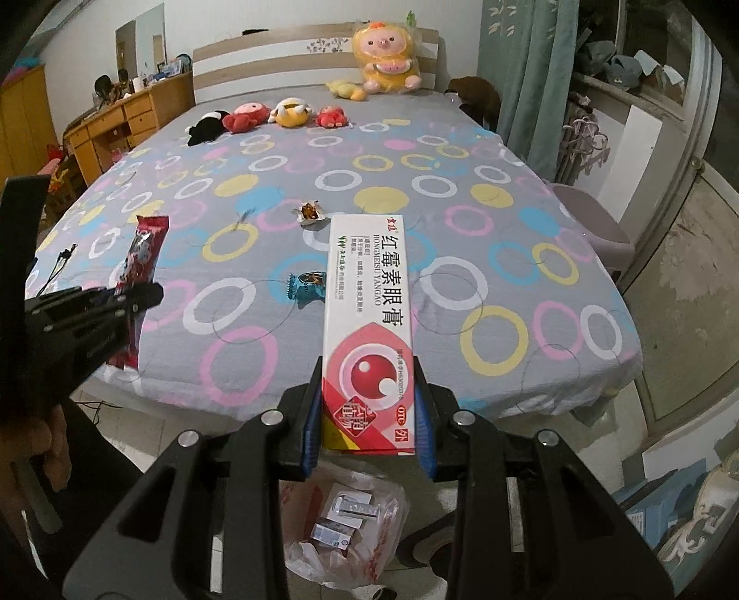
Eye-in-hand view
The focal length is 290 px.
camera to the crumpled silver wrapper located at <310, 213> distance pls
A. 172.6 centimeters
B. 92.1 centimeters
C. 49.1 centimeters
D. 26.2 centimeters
C.
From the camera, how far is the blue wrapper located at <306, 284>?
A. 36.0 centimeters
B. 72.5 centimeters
A.
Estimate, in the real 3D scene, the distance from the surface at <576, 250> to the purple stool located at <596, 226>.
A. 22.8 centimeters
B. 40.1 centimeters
A.
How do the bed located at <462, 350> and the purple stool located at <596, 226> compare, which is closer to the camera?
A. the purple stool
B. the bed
B.
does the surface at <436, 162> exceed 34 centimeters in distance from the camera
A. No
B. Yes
B.
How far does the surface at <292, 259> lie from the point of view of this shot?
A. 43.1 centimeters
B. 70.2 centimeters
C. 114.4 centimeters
A.
